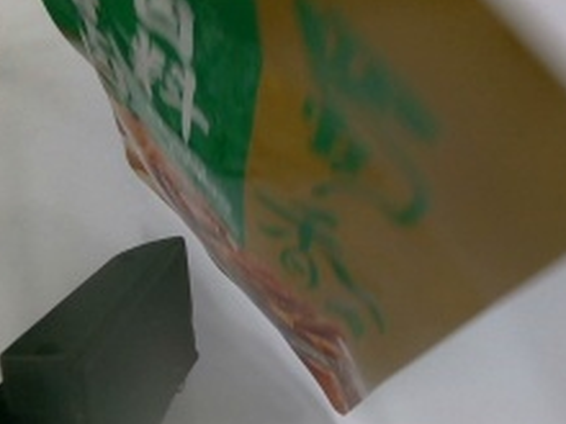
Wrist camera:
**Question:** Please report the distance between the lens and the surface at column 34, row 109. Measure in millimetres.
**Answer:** About 378 millimetres from the camera.

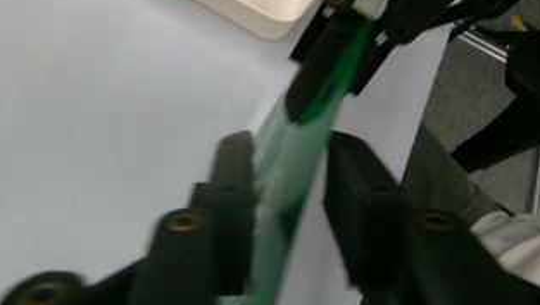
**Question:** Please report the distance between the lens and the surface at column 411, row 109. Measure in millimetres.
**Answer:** About 408 millimetres from the camera.

